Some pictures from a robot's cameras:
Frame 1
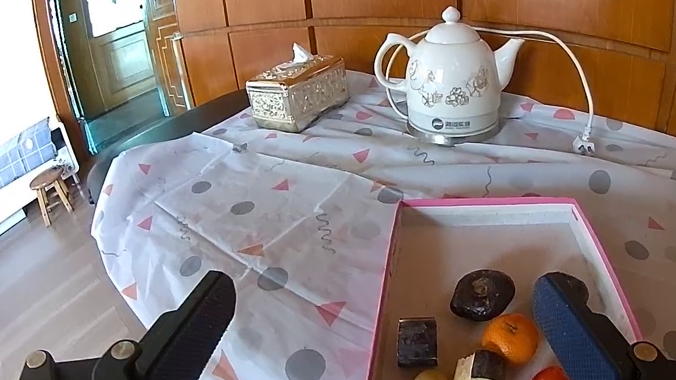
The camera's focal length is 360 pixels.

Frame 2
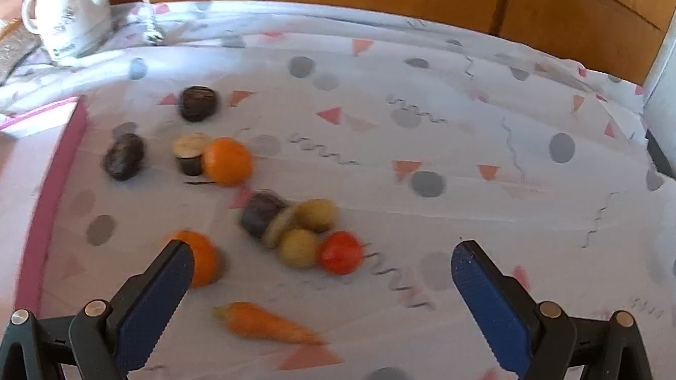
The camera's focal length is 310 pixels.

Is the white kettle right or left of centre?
Left
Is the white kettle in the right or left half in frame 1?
Right
